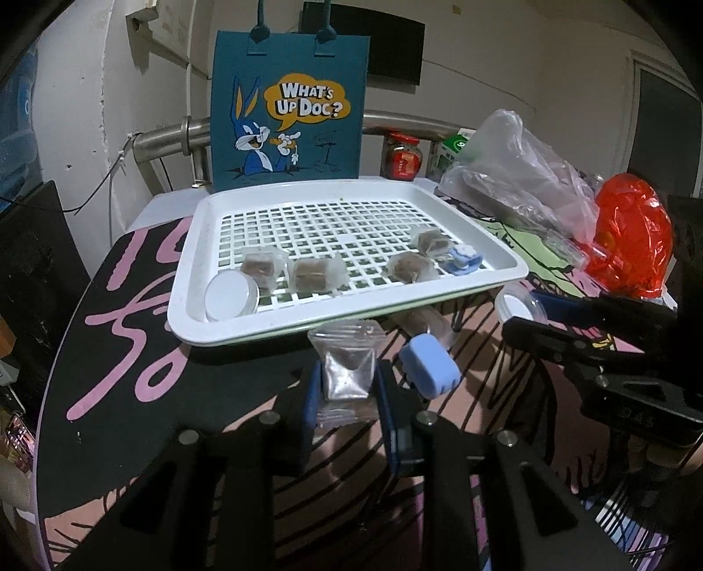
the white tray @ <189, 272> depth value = 175 millimetres
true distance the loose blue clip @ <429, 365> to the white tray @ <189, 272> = 176 millimetres
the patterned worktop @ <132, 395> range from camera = 128 millimetres
